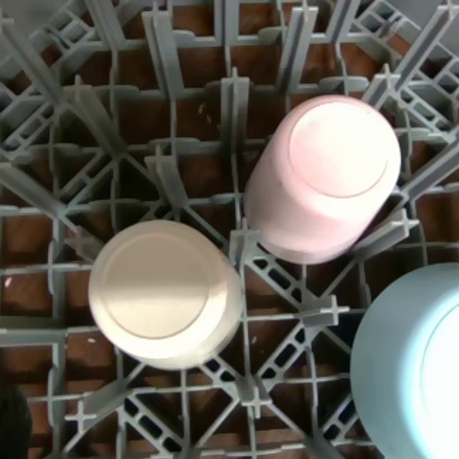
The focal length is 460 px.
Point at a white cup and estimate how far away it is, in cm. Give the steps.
Position in the image: (165, 295)
Edges: (119, 346), (210, 244)
Span in the image = √((210 - 119)² + (346 - 244)²) = 137 px
Physical span ≈ 5.6 cm
Depth = focal length × physical span / span in the image = 460 × 5.6 / 137 = 18.8 cm
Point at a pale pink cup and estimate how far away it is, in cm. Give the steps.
Position in the image: (326, 172)
Edges: (267, 146), (374, 213)
Span in the image = √((374 - 267)² + (213 - 146)²) = 126 px
Physical span ≈ 5.7 cm
Depth = focal length × physical span / span in the image = 460 × 5.7 / 126 = 20.8 cm
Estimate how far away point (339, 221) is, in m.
0.209
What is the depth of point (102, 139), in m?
0.269
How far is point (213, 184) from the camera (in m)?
0.305
